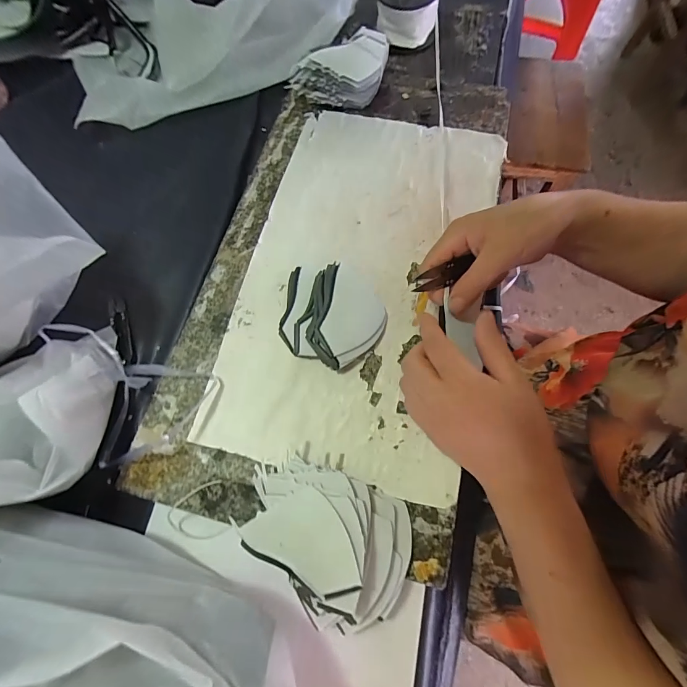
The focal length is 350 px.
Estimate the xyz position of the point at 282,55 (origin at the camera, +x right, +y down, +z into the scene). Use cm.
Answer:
(-8.7, -40.6, 49.4)

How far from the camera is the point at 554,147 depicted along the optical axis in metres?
0.716

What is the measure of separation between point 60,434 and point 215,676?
0.200 m

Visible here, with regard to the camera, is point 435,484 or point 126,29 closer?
point 435,484

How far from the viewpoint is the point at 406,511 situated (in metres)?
0.293

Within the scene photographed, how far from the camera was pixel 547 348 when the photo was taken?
0.448 metres

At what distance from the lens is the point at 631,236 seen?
0.295 metres

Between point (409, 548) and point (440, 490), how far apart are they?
5.3cm

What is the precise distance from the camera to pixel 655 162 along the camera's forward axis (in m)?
1.415

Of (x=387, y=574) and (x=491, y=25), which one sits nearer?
(x=387, y=574)

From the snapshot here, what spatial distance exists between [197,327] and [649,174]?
1.862 metres

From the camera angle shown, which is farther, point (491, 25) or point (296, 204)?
point (491, 25)

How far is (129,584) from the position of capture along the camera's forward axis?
0.230 metres

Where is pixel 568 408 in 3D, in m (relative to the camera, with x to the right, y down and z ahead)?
(0.220, 0.064, 0.343)

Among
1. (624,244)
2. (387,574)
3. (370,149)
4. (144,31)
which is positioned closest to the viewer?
(387,574)

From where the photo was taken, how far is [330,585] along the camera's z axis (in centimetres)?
24.2

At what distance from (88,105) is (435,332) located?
54.9 cm

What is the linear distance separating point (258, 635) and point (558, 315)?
1.204 m

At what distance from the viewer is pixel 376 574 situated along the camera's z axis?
26.4 cm

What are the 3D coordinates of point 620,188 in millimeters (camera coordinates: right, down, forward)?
(1105, -620, 1406)

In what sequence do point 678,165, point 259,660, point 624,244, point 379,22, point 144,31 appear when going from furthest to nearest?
point 678,165
point 144,31
point 379,22
point 624,244
point 259,660

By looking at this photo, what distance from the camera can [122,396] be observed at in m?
0.359

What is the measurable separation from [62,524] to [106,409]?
0.324 feet
